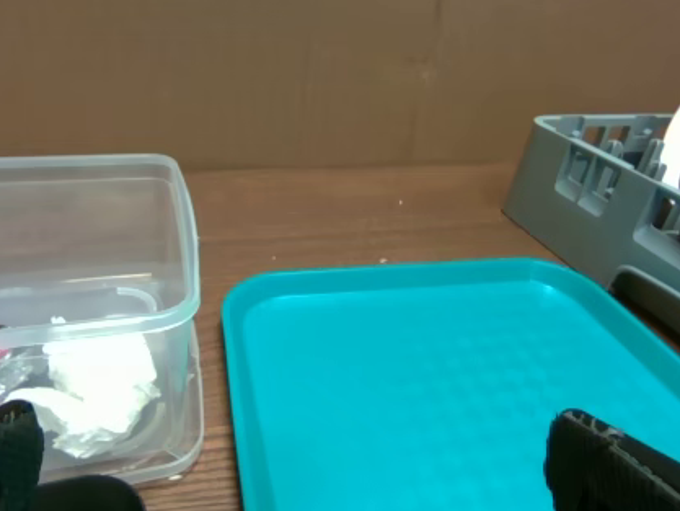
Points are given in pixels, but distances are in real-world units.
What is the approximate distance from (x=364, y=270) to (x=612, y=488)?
345 millimetres

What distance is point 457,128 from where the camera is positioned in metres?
0.678

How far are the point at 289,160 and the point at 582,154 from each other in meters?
0.313

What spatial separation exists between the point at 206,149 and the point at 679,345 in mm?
482

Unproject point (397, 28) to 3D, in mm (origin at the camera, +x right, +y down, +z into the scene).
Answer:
(62, -250, 584)

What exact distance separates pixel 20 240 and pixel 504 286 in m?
0.376

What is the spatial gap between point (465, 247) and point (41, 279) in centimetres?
36.6

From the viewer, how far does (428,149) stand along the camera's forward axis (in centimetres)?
68.1

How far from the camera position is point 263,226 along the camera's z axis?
50.4 centimetres

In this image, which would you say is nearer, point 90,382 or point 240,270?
point 90,382

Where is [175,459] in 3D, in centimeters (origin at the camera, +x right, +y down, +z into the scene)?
(-8.5, 10.5, 26.8)

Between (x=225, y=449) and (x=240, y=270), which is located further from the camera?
(x=240, y=270)

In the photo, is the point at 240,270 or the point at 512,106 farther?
the point at 512,106

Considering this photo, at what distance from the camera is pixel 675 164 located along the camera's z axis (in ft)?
1.801

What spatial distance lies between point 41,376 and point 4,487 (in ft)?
0.491

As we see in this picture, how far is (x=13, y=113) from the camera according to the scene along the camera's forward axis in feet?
1.691

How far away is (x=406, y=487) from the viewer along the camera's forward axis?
28.1cm

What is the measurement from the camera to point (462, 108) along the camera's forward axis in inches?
26.13

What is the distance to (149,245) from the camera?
1.257 feet

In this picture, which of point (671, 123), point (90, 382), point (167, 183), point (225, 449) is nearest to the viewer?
point (90, 382)

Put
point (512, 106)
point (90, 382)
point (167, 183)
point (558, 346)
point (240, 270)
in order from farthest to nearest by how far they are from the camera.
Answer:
point (512, 106) → point (240, 270) → point (558, 346) → point (167, 183) → point (90, 382)

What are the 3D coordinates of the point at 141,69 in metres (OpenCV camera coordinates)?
(-0.206, -0.192, 0.527)

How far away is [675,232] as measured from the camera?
418 mm
